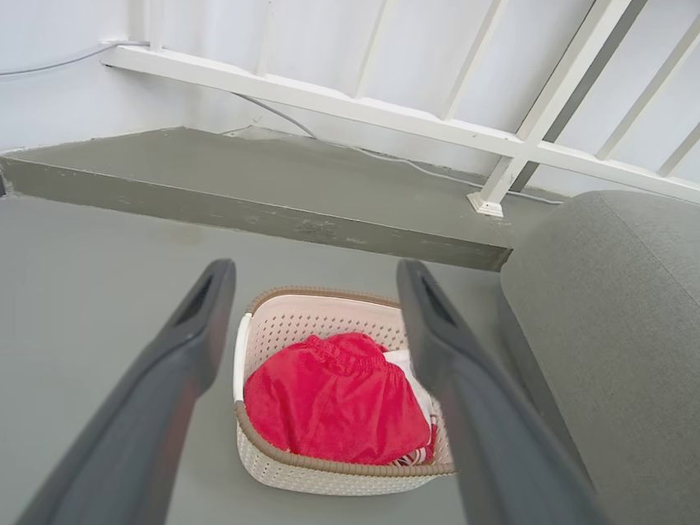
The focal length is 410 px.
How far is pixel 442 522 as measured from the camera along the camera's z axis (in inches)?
20.48

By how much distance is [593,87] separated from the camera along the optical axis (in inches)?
41.68

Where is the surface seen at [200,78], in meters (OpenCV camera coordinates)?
(-0.275, -0.344, 0.713)

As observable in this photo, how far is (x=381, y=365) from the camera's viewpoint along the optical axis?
558 mm

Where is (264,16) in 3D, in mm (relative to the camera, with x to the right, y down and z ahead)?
(-148, -434, 679)

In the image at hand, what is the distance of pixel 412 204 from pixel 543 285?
0.367 meters

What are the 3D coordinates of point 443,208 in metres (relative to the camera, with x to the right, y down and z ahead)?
(0.215, -0.127, 0.965)

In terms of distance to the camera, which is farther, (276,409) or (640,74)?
(640,74)

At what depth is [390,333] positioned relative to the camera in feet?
1.997

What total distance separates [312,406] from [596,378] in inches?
13.74

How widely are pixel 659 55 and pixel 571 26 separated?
271 millimetres

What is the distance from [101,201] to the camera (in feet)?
2.332

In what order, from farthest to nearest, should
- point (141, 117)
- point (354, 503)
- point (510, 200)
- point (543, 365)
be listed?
point (510, 200)
point (141, 117)
point (543, 365)
point (354, 503)

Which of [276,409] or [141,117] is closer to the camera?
[276,409]

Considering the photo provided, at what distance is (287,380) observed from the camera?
519mm

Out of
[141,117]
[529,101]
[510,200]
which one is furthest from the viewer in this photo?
[510,200]

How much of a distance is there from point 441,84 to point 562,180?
1.819ft

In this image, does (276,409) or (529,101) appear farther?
(529,101)

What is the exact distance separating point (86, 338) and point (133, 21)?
1.812 feet

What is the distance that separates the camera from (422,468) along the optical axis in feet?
1.391

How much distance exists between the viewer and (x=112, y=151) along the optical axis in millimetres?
735

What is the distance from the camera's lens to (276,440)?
48.2cm

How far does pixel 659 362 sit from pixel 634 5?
30.96 inches
